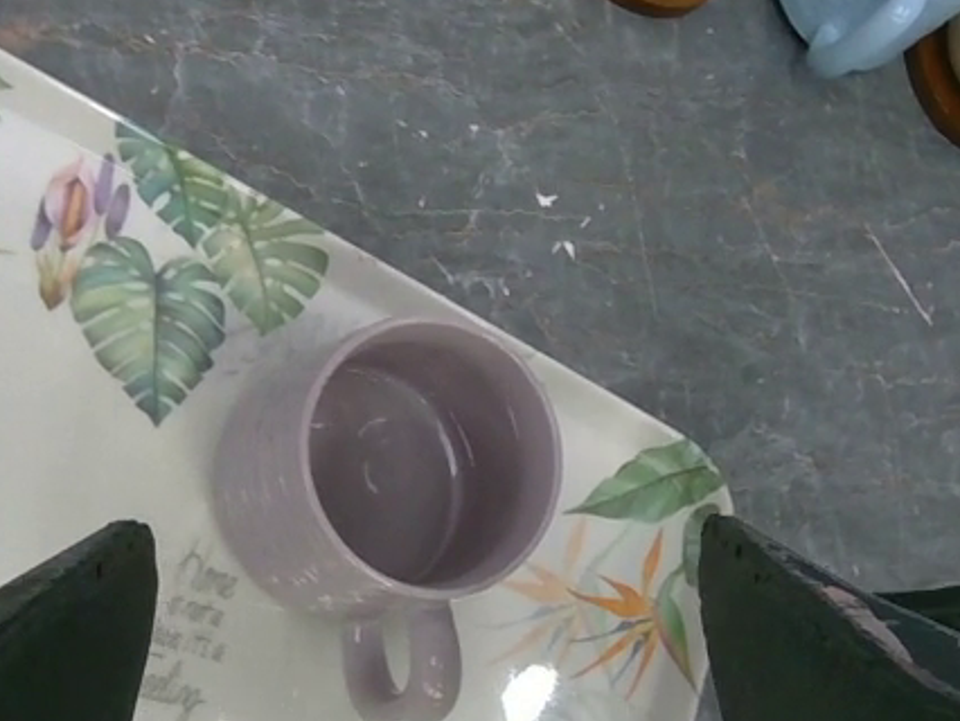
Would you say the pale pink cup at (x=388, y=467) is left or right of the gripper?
left
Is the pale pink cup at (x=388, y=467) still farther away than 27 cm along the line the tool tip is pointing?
no
